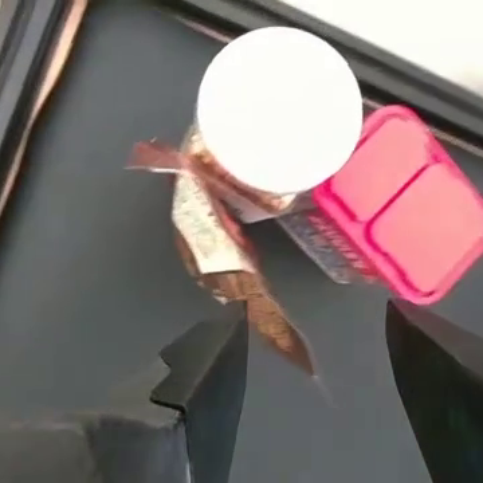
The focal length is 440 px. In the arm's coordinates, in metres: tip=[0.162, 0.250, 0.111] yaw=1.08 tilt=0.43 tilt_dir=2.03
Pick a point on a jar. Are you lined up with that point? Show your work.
Jar: at (279, 110)
Where the gripper would land: (232, 283)
Offset right in the picture ≈ -0.003 m
Offset up in the picture ≈ 0.060 m
Picture right, in the arm's axes = (cos(yaw), sin(yaw)) = (cos(1.08), sin(1.08)) = (0.471, 0.882)
Picture up, in the arm's axes = (-sin(yaw), cos(yaw)) = (-0.882, 0.471)
Move = offset right × picture right + offset up × picture up = -0.003 × (0.471, 0.882) + 0.060 × (-0.882, 0.471) = (-0.054, 0.026) m
Goal = tip + move = (0.162, 0.250) + (-0.054, 0.026) = (0.108, 0.276) m
Length of the move = √((-0.054)² + 0.026²) = 0.060 m
Lined up (within 0.02 m)? 0.060 ≥ 0.02, so no
